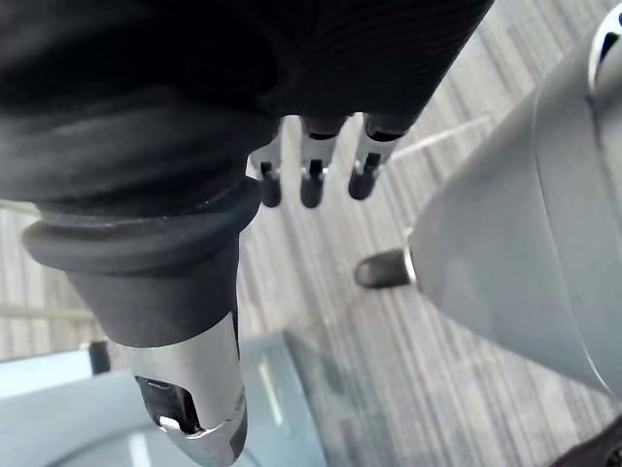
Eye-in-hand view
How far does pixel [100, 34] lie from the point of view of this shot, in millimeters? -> 34 mm
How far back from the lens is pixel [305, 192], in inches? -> 7.9 in
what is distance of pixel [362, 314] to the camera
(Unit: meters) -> 0.605 m
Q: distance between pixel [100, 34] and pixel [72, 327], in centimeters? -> 110.2 cm
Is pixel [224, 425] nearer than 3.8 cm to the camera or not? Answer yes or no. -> no
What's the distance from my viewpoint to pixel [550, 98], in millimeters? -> 125 mm
